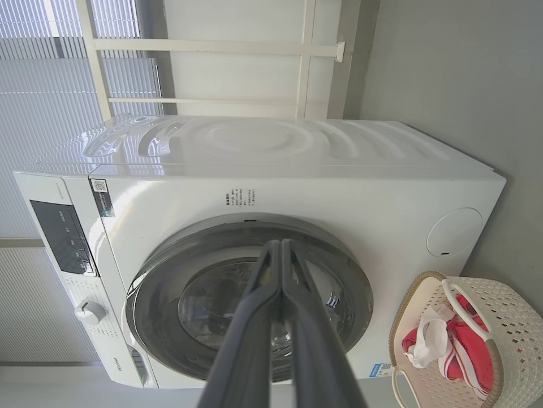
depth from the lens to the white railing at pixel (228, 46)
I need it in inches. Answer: 40.1 in.
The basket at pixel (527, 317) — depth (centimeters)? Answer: 37.7 cm.
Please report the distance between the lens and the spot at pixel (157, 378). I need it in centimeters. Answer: 62.4 cm.
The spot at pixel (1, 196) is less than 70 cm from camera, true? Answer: No.
